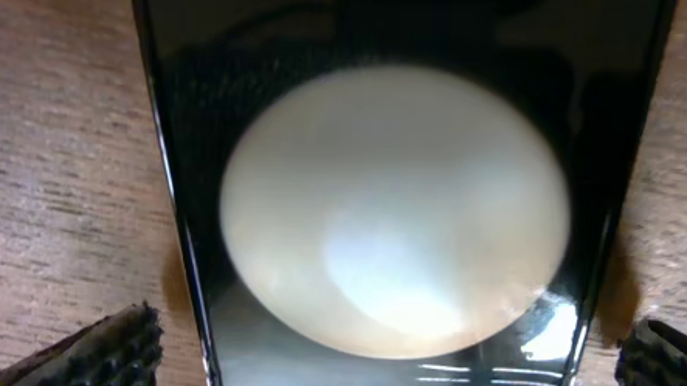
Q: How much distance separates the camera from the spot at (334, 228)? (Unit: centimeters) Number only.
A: 8.3
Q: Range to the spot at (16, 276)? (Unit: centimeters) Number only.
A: 10.7
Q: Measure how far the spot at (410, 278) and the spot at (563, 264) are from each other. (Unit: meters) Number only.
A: 0.026
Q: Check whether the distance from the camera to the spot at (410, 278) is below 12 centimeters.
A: Yes.
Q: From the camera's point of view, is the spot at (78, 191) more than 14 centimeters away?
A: No.
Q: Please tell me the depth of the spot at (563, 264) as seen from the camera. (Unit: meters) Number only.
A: 0.081
